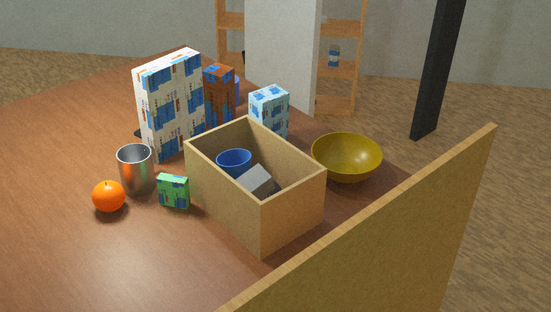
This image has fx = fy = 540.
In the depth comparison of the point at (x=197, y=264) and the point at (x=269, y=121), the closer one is the point at (x=197, y=264).
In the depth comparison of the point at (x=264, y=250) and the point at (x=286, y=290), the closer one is the point at (x=286, y=290).
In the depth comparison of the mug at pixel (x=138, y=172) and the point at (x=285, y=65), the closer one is the mug at pixel (x=138, y=172).
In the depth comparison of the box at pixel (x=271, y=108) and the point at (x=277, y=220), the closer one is the point at (x=277, y=220).
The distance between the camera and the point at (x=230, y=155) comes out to one hundred thirty-six centimetres.
